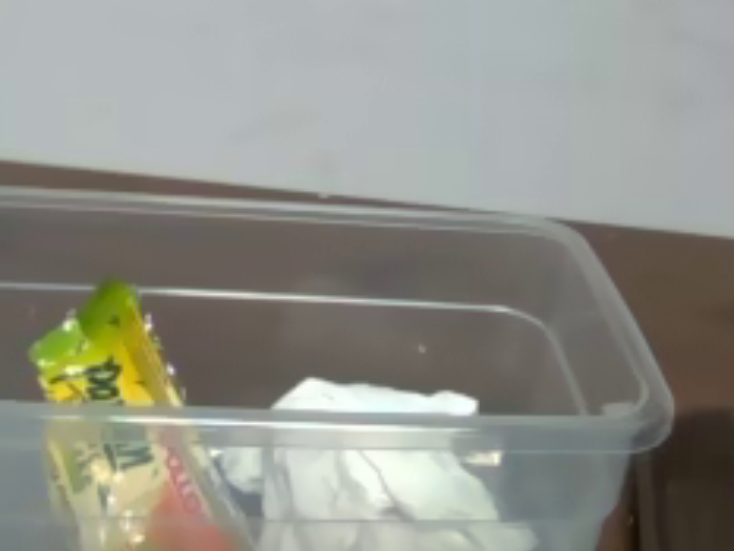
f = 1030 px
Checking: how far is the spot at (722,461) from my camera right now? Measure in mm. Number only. 402
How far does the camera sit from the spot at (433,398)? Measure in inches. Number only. 13.8
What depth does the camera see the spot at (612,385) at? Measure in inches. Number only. 10.7
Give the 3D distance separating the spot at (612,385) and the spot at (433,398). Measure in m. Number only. 0.090
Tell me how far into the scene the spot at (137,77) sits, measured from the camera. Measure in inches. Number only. 23.8
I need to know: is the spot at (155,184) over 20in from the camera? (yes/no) yes
